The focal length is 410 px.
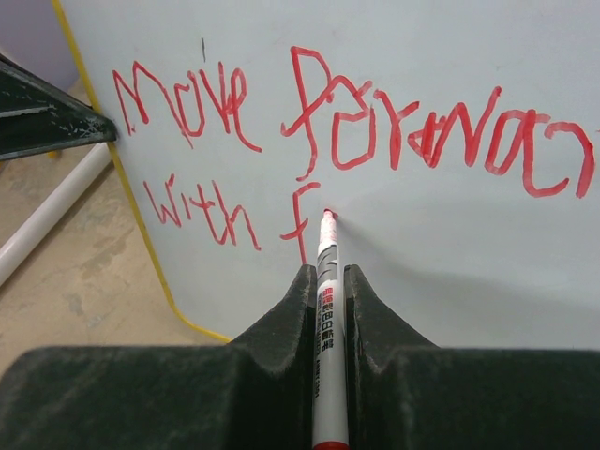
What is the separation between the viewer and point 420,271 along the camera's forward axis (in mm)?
202

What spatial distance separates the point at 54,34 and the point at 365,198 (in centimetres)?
72.7

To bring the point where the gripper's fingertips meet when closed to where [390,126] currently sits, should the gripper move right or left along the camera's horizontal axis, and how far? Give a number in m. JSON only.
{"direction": "right", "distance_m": 0.027}

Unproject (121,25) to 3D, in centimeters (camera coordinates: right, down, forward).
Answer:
(-9.5, -10.7, 22.7)

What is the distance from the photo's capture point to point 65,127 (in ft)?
0.858

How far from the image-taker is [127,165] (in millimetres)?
290

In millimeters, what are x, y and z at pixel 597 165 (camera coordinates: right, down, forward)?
(108, -22, 137)

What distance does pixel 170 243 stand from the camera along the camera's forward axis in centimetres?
31.0

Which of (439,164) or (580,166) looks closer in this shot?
(580,166)

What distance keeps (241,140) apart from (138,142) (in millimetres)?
87

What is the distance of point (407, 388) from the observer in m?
0.032

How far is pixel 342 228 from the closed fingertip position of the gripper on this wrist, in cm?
7.4

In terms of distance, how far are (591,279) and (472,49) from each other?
0.105 metres

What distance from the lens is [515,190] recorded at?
15.7cm

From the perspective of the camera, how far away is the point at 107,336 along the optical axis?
1.343 feet

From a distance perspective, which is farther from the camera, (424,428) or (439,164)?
(439,164)

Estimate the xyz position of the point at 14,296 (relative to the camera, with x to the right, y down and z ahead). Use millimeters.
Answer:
(-319, 81, 483)

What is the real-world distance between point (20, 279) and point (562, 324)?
0.545 m

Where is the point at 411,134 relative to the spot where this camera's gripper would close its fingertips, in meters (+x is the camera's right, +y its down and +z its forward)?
(0.035, -0.067, 0.023)

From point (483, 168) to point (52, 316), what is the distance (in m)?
0.455

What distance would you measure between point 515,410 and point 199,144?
0.762ft

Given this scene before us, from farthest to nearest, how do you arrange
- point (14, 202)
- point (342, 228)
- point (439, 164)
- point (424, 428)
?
point (14, 202) → point (342, 228) → point (439, 164) → point (424, 428)

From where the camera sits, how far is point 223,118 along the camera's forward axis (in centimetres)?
22.2

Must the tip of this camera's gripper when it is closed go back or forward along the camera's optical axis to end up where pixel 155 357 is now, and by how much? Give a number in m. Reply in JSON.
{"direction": "back", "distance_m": 0.112}

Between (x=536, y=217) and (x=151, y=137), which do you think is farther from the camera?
(x=151, y=137)

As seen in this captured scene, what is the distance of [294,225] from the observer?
23.3cm

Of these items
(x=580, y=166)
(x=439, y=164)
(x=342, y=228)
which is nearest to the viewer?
(x=580, y=166)
